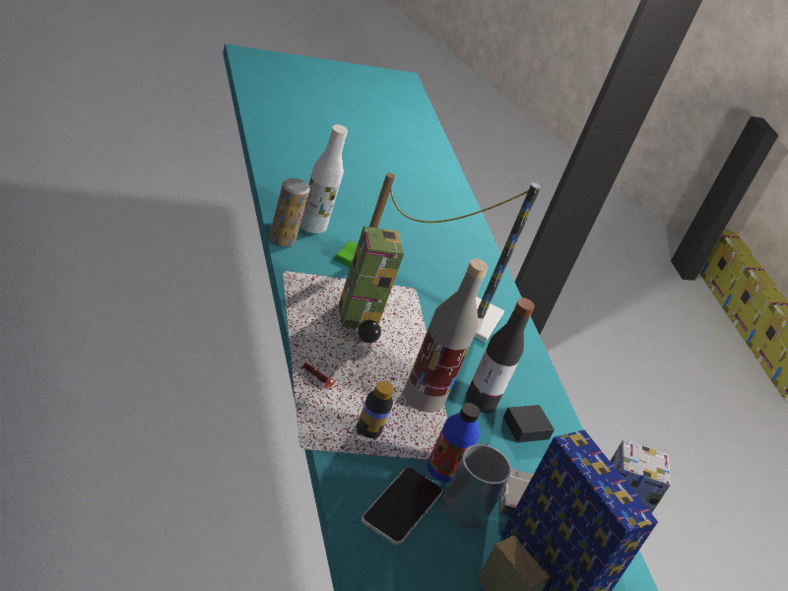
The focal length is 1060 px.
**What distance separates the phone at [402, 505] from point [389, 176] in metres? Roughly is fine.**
The distance is about 0.6m.

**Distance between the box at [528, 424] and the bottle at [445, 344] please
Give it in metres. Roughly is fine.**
Roughly 0.2m in a straight line.

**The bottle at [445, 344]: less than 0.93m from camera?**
no

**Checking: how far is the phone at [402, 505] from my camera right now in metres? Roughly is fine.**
Roughly 1.6m from the viewpoint.

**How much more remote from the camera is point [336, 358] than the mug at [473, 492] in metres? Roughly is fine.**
Point [336, 358] is 0.3m farther back.

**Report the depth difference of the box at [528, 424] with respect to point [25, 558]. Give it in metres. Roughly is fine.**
Depth difference is -0.6m.

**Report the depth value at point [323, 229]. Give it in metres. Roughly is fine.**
I'd say 2.2m.

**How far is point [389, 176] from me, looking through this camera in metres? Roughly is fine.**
Maybe 2.0m.

